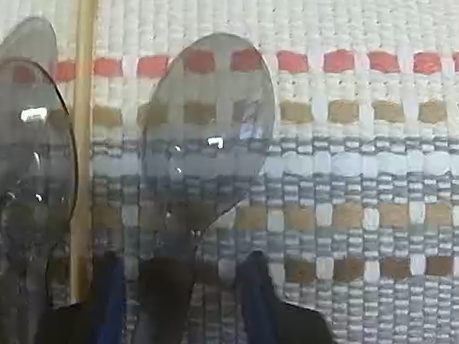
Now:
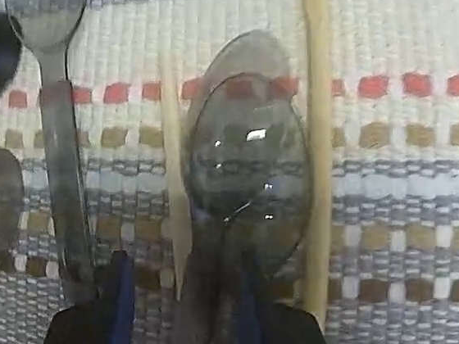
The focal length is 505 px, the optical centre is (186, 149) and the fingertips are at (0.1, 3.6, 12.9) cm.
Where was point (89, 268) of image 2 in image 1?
out of view
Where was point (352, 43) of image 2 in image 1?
[135, 23]
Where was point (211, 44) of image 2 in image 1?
[4, 31]
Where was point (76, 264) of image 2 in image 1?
out of view
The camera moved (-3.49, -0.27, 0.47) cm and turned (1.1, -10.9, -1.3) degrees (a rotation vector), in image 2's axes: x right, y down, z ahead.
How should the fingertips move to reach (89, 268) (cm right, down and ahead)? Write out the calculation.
Match in image 1: out of view, so can't triangulate
Estimated depth ~ 15.0 cm
Right of the camera ~ -3.0 cm
Down from the camera ~ 3.7 cm
From the fingertips = (right, down, depth) - fingertips = (-3.0, 3.7, 15.0) - (0.1, 3.6, 12.9) = (-3.1, 0.1, 2.1) cm
Would the fingertips close on that exact spot? no
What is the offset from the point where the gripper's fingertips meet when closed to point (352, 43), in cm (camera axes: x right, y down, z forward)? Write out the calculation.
Match in image 1: (135, 23)
Lens distortion: too large to triangulate
Estimated depth ~ 13.8 cm
Right of the camera ~ 4.8 cm
Down from the camera ~ -3.1 cm
From the fingertips = (right, down, depth) - fingertips = (4.8, -3.1, 13.8) - (0.1, 3.6, 12.9) = (4.7, -6.7, 0.9) cm
Would the fingertips close on that exact spot? no
